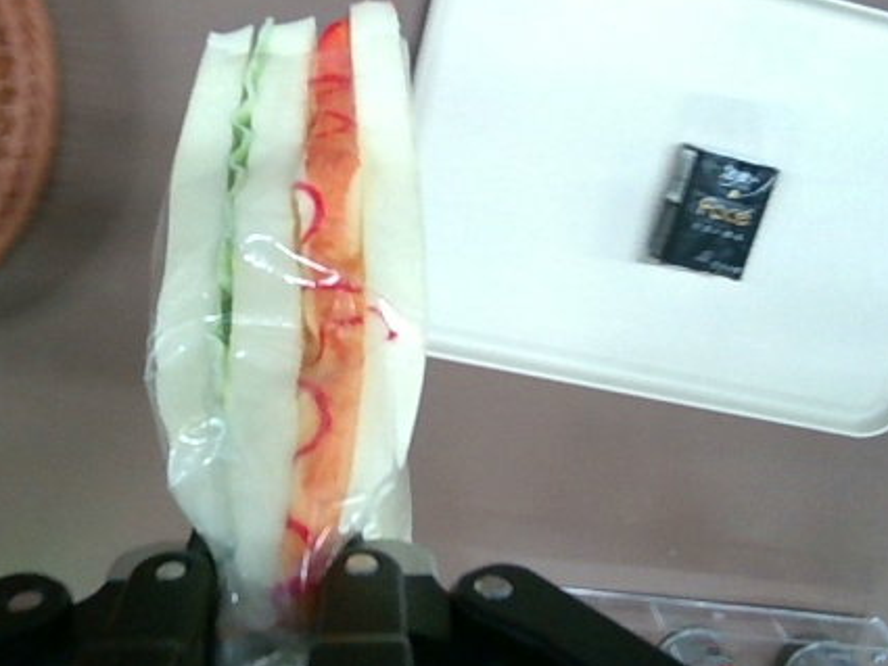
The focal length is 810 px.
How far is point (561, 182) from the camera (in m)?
0.50
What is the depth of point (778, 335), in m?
0.53
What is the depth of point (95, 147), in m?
0.48
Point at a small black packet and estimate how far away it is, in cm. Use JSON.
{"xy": [713, 205], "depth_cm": 47.6}
